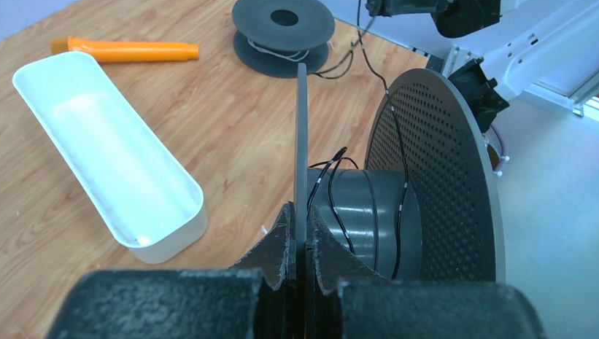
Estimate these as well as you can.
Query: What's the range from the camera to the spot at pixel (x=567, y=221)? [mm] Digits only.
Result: 511
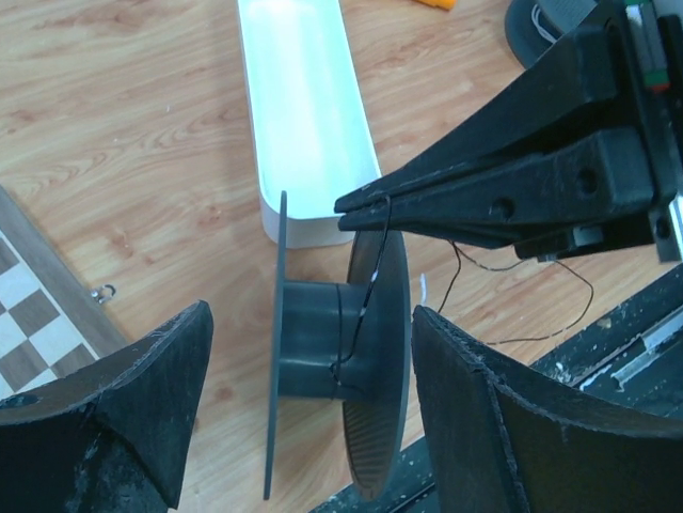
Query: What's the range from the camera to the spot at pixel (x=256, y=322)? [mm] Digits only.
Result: 414
